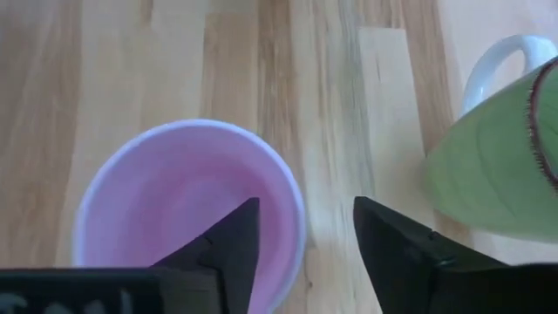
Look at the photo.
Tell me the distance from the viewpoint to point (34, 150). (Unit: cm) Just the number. 19.8
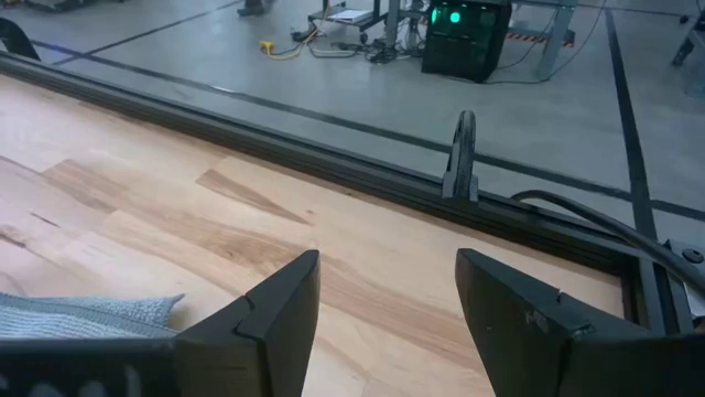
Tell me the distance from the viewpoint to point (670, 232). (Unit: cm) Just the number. 139.0
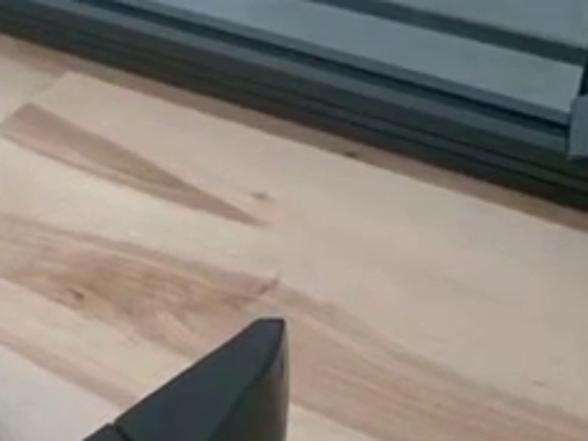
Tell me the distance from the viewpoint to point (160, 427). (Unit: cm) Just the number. 7.6
